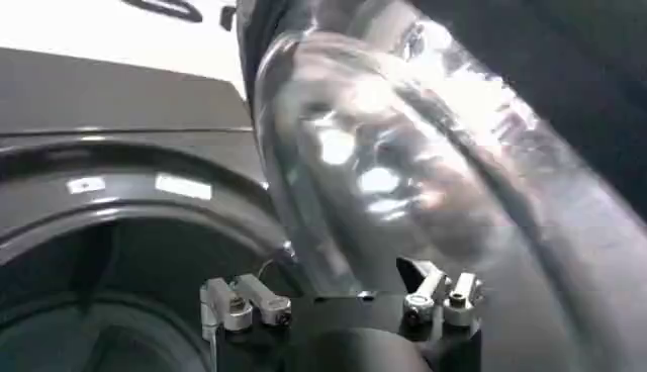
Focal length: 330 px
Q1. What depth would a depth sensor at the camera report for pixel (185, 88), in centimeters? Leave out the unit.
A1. 60.5

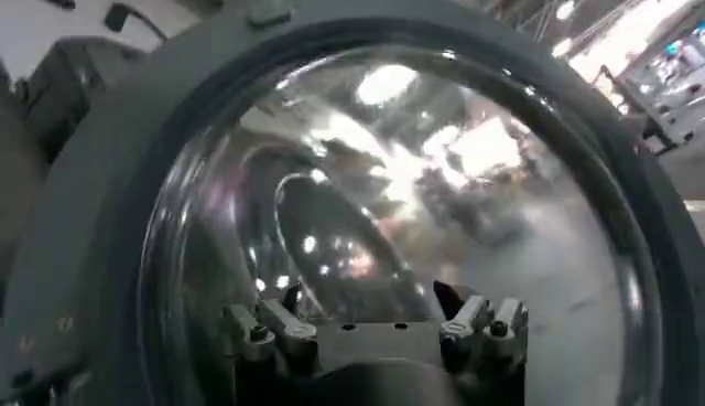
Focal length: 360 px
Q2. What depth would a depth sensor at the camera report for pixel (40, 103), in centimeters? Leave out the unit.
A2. 41.8

